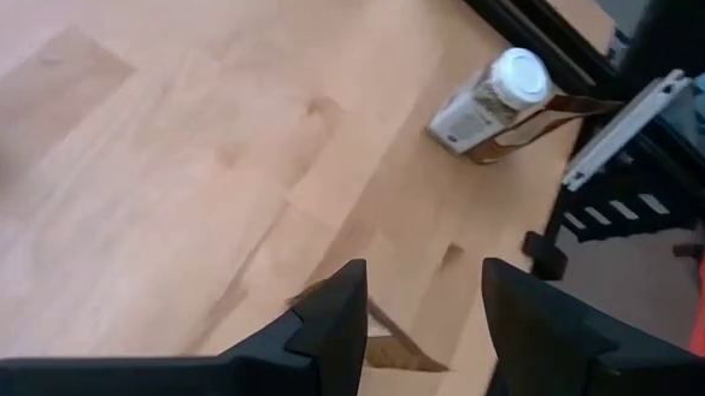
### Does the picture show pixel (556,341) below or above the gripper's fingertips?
In the picture, pixel (556,341) is below the gripper's fingertips.

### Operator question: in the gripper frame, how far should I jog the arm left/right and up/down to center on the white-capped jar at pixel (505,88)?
Move 3.0 inches right and 1.7 inches up.

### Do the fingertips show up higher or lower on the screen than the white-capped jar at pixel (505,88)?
In the image, the fingertips appear lower than the white-capped jar at pixel (505,88).

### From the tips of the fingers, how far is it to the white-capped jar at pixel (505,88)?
8.6 inches from the fingertips.

